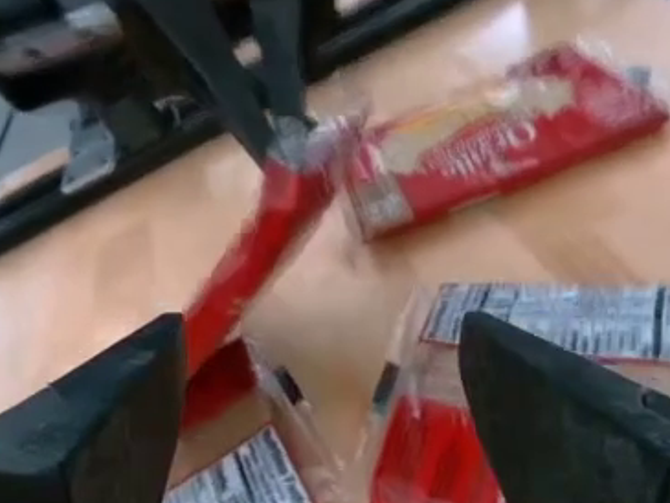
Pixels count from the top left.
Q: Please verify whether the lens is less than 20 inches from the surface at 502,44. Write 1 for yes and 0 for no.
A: 1
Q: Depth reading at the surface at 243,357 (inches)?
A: 10.9 inches
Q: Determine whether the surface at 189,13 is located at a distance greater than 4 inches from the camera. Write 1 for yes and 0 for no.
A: 1
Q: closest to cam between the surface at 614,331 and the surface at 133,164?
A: The surface at 614,331
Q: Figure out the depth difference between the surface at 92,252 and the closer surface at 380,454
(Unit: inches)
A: 8.3 inches
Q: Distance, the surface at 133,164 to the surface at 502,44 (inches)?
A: 11.7 inches
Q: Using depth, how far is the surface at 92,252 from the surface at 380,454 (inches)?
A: 11.7 inches
